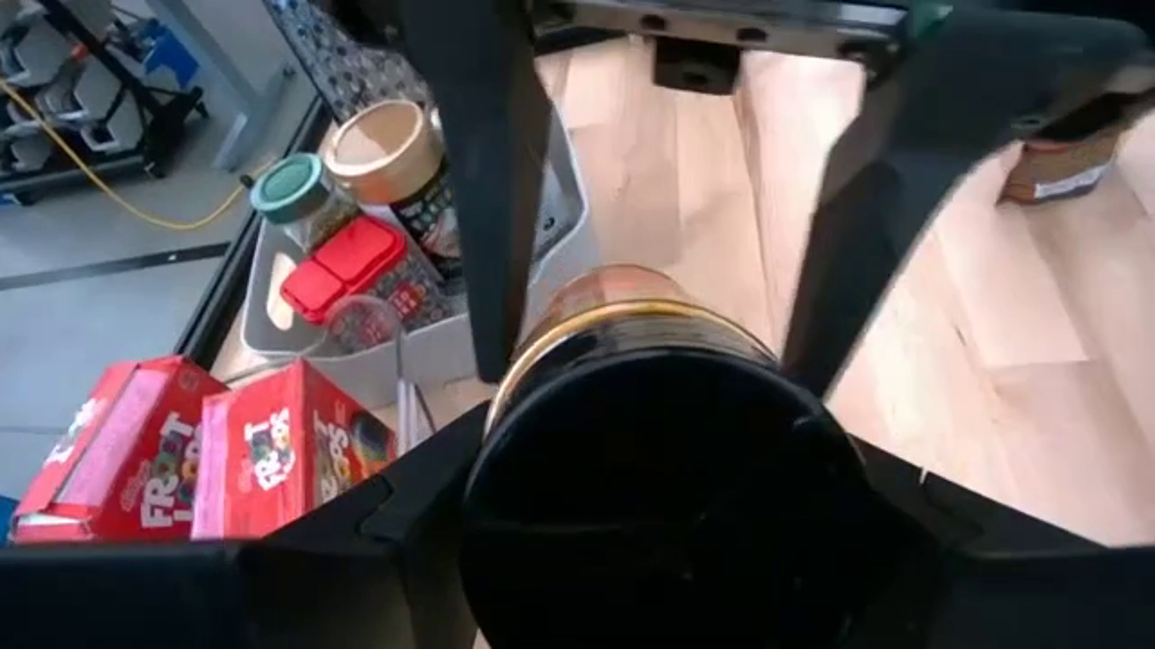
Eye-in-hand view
Operator: Test: the green-lidded jar near x=295, y=197 width greater than 10 centimetres? Yes or no?
Robot: no
Operator: Depth to the green-lidded jar near x=295, y=197, please.
Robot: 31.4 centimetres
